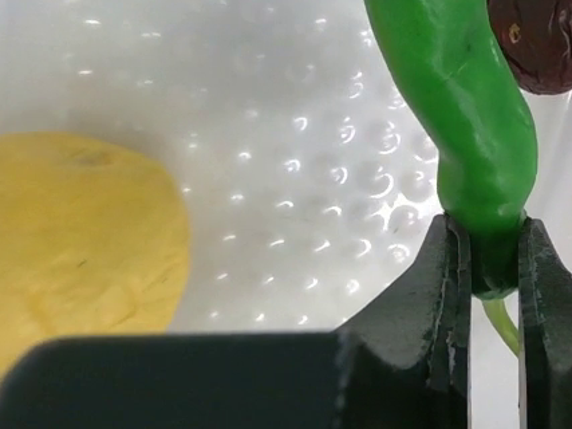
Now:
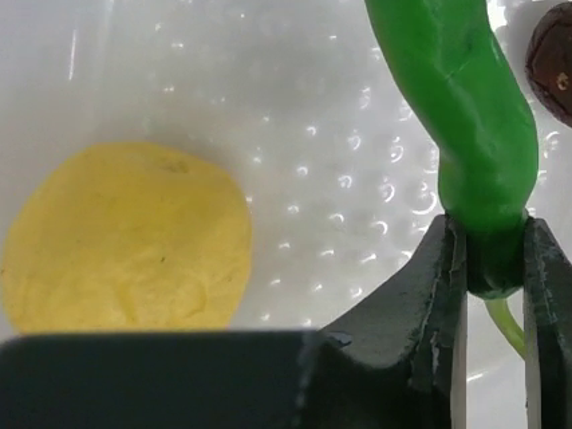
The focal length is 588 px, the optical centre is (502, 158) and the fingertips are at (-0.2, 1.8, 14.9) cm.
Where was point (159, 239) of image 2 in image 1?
[77, 241]
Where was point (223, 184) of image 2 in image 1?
[152, 175]
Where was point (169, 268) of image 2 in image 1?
[90, 273]
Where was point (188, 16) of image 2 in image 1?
out of view
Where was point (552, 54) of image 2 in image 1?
[502, 3]
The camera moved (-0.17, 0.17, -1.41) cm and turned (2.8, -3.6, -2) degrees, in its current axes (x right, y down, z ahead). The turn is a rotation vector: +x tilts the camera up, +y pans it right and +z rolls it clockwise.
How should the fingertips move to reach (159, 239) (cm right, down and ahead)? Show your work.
Same point in image 1: (77, 241)
Lens distortion: small
With the camera's turn undone = (77, 241) rotated by (-2.8, 3.6, 2) degrees = (125, 253)
Parallax in x = 125 - 159 = -34 px
Pixels from centre = 125 - 502 = -377 px
Depth = (focal length * move right - pixels from centre * move ahead) / parallax = (588 * (-0.17) - (-377) * (-1.41)) / (-34) = (-99.96 - 531.57) / (-34) = -631.53 / (-34) = 18.6 cm
Right of the camera = (x - centre x) * depth / focal length = (159 - 502) * 18.6 / 588 = -10.8 cm
Down from the camera = (y - centre y) * depth / focal length = (239 - 158) * 18.6 / 588 = 2.6 cm
From the fingertips = (right, down, depth) - fingertips = (-10.8, 2.6, 18.6) - (-0.2, 1.8, 14.9) = (-10.6, 0.8, 3.7) cm
Is that point where the fingertips would close? no
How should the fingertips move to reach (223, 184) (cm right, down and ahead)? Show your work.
Same point in image 1: (152, 175)
Lens distortion: small
With the camera's turn undone = (152, 175) rotated by (-2.8, 3.6, 2) degrees = (199, 192)
Parallax in x = 199 - 223 = -24 px
Pixels from centre = 199 - 502 = -303 px
Depth = (focal length * move right - pixels from centre * move ahead) / parallax = (588 * (-0.17) - (-303) * (-1.41)) / (-24) = (-99.96 - 427.23) / (-24) = -527.19 / (-24) = 22.0 cm
Right of the camera = (x - centre x) * depth / focal length = (223 - 502) * 22.0 / 588 = -10.4 cm
Down from the camera = (y - centre y) * depth / focal length = (184 - 158) * 22.0 / 588 = 1.0 cm
From the fingertips = (right, down, depth) - fingertips = (-10.4, 1.0, 22.0) - (-0.2, 1.8, 14.9) = (-10.2, -0.8, 7.1) cm
Is that point where the fingertips would close? no
